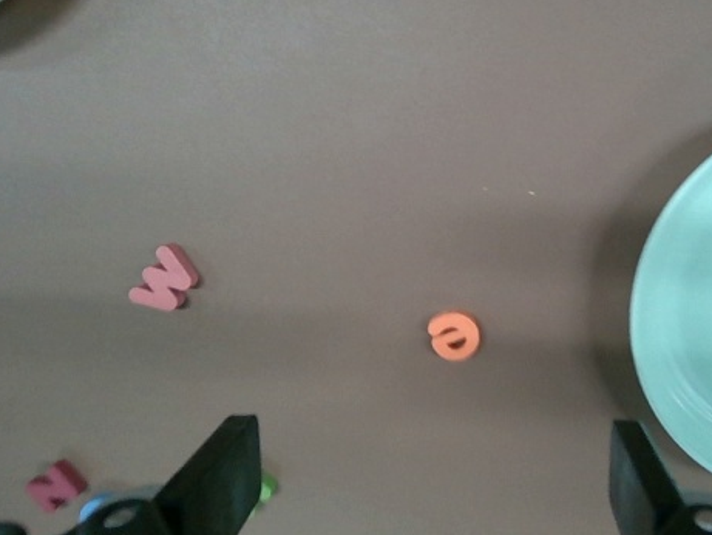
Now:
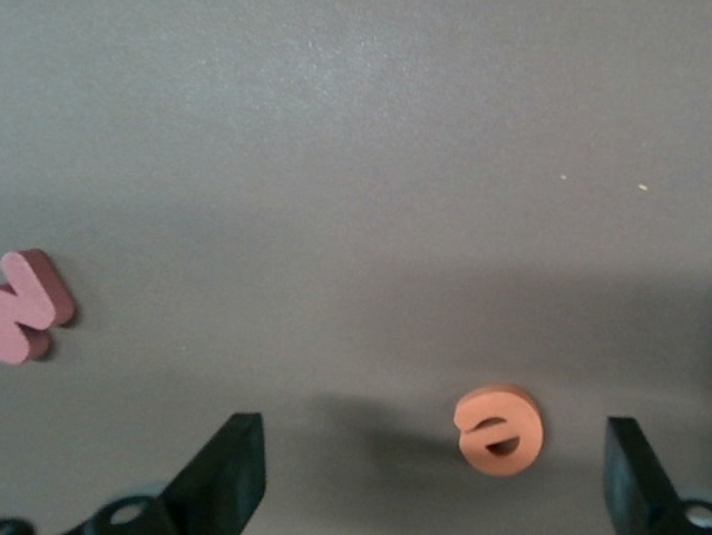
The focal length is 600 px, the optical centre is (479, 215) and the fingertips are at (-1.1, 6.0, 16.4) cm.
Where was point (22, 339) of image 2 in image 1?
[172, 296]
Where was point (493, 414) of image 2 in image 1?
[450, 326]
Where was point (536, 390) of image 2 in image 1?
[475, 310]
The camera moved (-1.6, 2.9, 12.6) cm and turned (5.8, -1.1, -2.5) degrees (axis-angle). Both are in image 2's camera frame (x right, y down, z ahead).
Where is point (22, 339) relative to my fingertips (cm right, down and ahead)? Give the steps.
Same point in image 1: (172, 296)
Lens distortion: small
With the camera's turn undone = (172, 296) rotated by (-5.8, 1.1, 2.5) degrees = (177, 344)
Parallax in x = 177 - 22 = 155 px
Pixels from centre = 177 - 479 = -302 px
Depth = (focal length * move right - pixels from centre * move ahead) / parallax = (600 * (-1.6) - (-302) * 12.6) / 155 = (-960 - (-3805.2)) / 155 = 2845.2 / 155 = 18.4 cm
Right of the camera: about -14.2 cm
Down from the camera: about 3.8 cm
Offset = (right, down, depth) - fingertips = (-14.2, 3.8, 18.4) - (-1.1, 6.0, 16.4) = (-13.1, -2.2, 2.0) cm
Would the fingertips close on that exact spot? no
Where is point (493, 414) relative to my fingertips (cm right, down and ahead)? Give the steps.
Same point in image 1: (450, 326)
Lens distortion: small
With the camera's turn undone = (450, 326) rotated by (-5.8, 1.1, 2.5) degrees = (455, 389)
Parallax in x = 455 - 493 = -38 px
Pixels from centre = 455 - 479 = -24 px
Depth = (focal length * move right - pixels from centre * move ahead) / parallax = (600 * (-1.6) - (-24) * 12.6) / (-38) = (-960 - (-302.4)) / (-38) = -657.6 / (-38) = 17.3 cm
Right of the camera = (x - centre x) * depth / focal length = (493 - 479) * 17.3 / 600 = 0.4 cm
Down from the camera = (y - centre y) * depth / focal length = (414 - 215) * 17.3 / 600 = 5.7 cm
Offset = (right, down, depth) - fingertips = (0.4, 5.7, 17.3) - (-1.1, 6.0, 16.4) = (1.5, -0.3, 0.9) cm
Would the fingertips close on that exact spot? maybe
